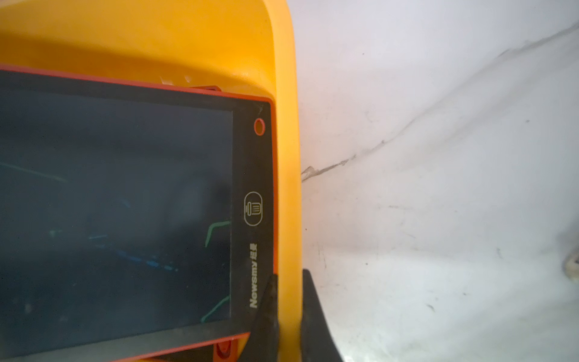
**does the top tablet at pixel (x=125, y=204) exceed 5.6cm in distance from the camera
Format: JSON**
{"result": true}

**The spot at (x=153, y=114) is how far from the top tablet at pixel (x=125, y=204) (cm)? Format: JSON**
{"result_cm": 4.6}

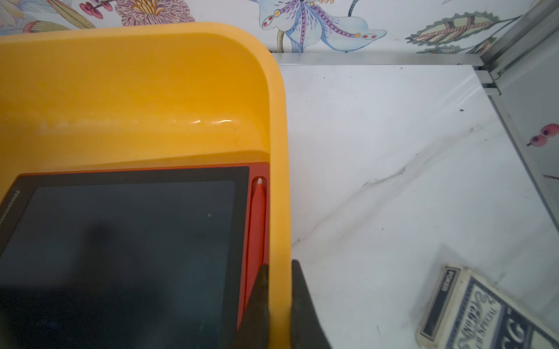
**does the playing-card box at pixel (x=483, y=311) exceed 30cm in distance from the camera
Format: JSON**
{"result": false}

**The playing-card box at pixel (x=483, y=311) is how far from the spot at (x=321, y=315) (cm)? Format: JSON**
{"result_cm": 11.4}

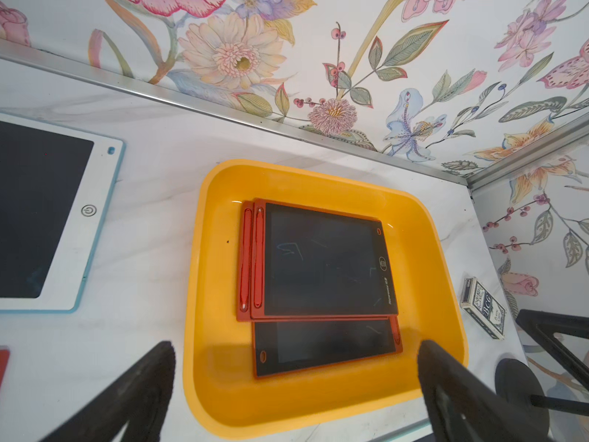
**does the spot at (x=286, y=224) exceed 72cm in distance from the camera
Format: JSON**
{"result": false}

**The spot at (x=42, y=417) is how far from the top writing tablet at pixel (x=324, y=260) (cm)? Format: JSON**
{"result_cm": 29.9}

